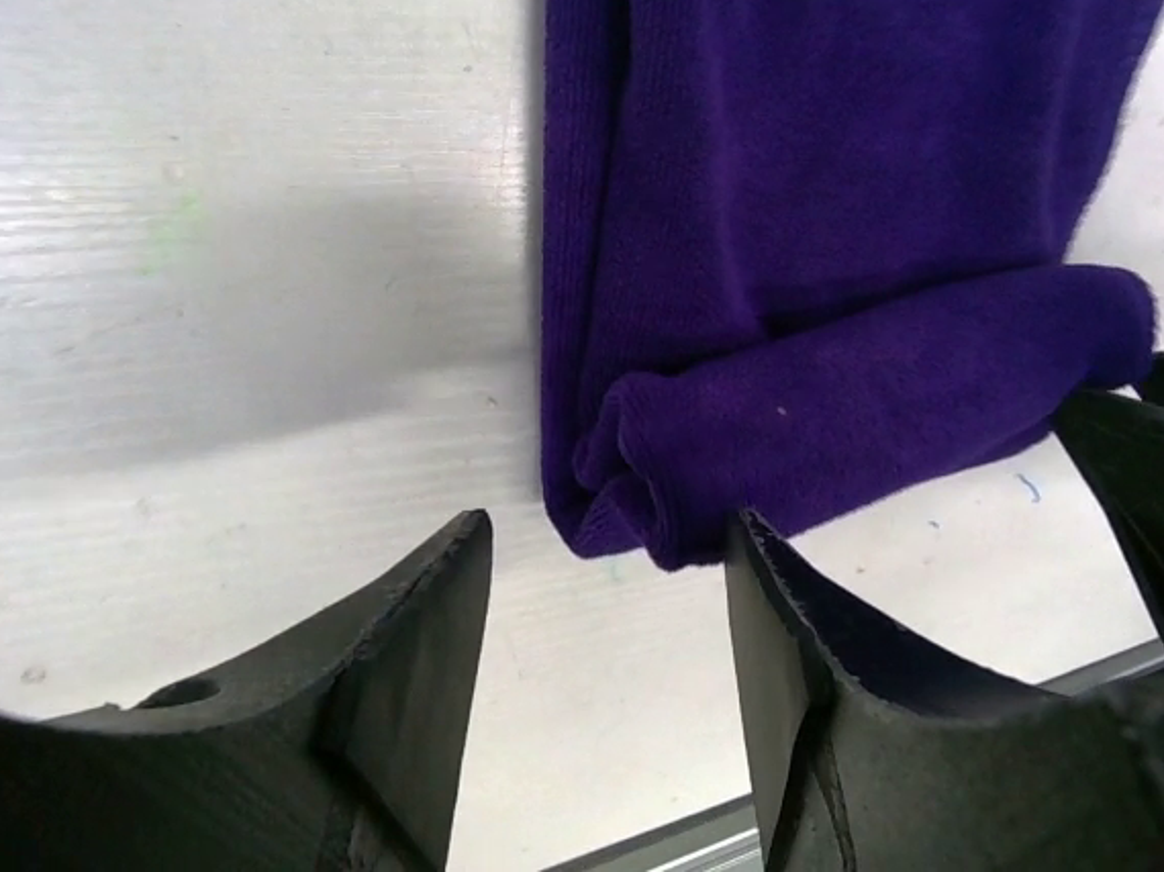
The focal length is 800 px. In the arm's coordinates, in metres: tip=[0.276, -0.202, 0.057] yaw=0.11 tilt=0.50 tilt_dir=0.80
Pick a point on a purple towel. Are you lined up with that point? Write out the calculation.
Purple towel: pixel (834, 107)
Where the gripper would land: (598, 499)
Offset right in the image ≈ 0.059 m
Offset up in the image ≈ 0.066 m
Image right, in the arm's axes = (cos(yaw), sin(yaw)) = (cos(0.11), sin(0.11)) = (0.994, 0.110)
Image up, in the arm's axes = (-sin(yaw), cos(yaw)) = (-0.110, 0.994)
Move = offset right * image right + offset up * image up = 0.059 * (0.994, 0.110) + 0.066 * (-0.110, 0.994) = (0.051, 0.072) m
New position = tip + move = (0.276, -0.202) + (0.051, 0.072) = (0.327, -0.130) m
Length of the move = sqrt(0.051^2 + 0.072^2) = 0.088 m
Lined up (within 0.02 m)? 0.088 >= 0.02, so no
